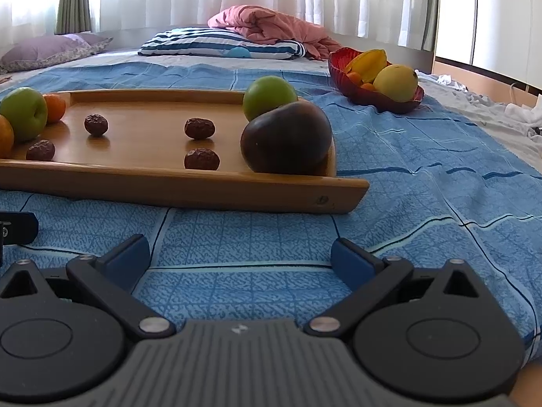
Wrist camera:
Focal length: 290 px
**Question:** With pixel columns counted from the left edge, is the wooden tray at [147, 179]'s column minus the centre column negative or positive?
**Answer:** Negative.

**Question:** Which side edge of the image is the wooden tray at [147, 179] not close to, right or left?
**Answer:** Right.

